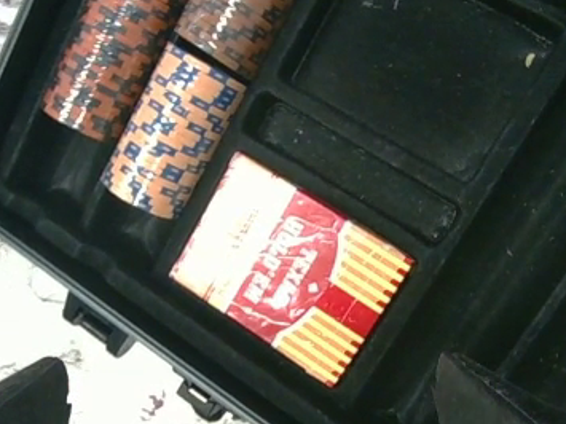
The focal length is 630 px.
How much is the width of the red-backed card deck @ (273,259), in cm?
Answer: 6.4 cm
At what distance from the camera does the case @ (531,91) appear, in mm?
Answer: 236 mm
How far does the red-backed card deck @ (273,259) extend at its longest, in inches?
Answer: 3.5 in
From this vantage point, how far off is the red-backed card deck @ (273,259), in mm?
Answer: 271 mm
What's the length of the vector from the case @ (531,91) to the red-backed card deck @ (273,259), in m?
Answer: 0.121 m
